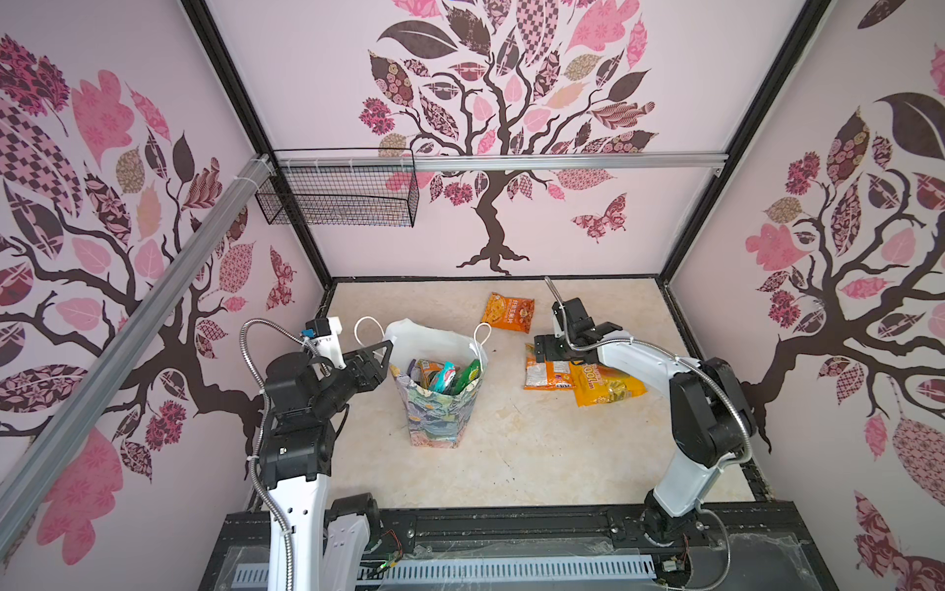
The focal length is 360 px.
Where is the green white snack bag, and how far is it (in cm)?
(472, 371), 77.2 cm
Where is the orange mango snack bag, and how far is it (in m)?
(428, 369), 0.902 m
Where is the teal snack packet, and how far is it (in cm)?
(446, 381), 74.3 cm
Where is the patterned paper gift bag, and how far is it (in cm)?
(438, 376), 73.7 cm
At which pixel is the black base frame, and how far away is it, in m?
(755, 547), 0.740 m
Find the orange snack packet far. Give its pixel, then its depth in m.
(515, 314), 1.106 m
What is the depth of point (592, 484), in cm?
82.0
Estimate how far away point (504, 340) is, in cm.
107.8
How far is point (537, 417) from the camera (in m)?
0.923
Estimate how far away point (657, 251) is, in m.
1.236
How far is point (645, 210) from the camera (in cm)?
111.6
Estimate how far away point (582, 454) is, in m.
0.864
